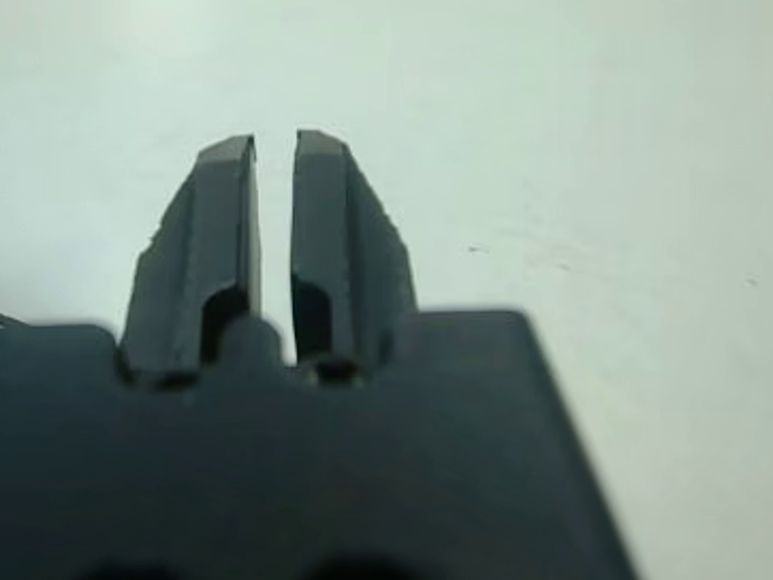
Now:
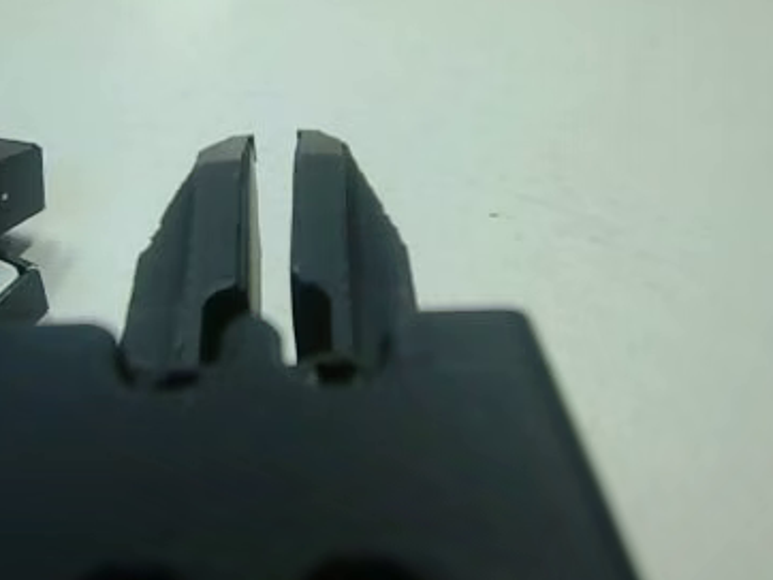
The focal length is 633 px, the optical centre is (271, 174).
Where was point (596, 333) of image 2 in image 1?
[570, 363]
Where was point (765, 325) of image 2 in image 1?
[728, 346]
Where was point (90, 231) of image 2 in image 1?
[81, 282]
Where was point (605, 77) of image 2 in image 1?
[572, 102]
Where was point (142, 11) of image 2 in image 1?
[121, 52]
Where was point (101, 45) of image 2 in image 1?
[83, 89]
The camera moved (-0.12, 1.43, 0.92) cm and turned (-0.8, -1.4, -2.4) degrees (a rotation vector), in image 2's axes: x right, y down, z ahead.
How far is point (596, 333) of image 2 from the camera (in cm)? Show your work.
Same point in image 1: (570, 363)
Lens distortion: small
Without the rotation = (570, 363) rotated by (0.8, 1.4, 2.4) degrees = (580, 368)
Shift in y = 368 − 333 = 35 px
Pixels from centre = 368 − 174 = 194 px
Depth = (focal length × move down − pixels from centre × move ahead) ÷ shift = (633 × 1.43 − 194 × 0.92) ÷ 35 = (905.19 − 178.48) ÷ 35 = 726.71 ÷ 35 = 20.8 cm
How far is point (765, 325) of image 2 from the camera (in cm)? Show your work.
Same point in image 1: (728, 346)
Lens distortion: small
Without the rotation = (728, 346) rotated by (0.8, 1.4, 2.4) degrees = (742, 359)
Shift in y = 359 − 325 = 34 px
Pixels from centre = 359 − 174 = 185 px
Depth = (focal length × move down − pixels from centre × move ahead) ÷ shift = (633 × 1.43 − 185 × 0.92) ÷ 34 = (905.19 − 170.2) ÷ 34 = 734.99 ÷ 34 = 21.6 cm
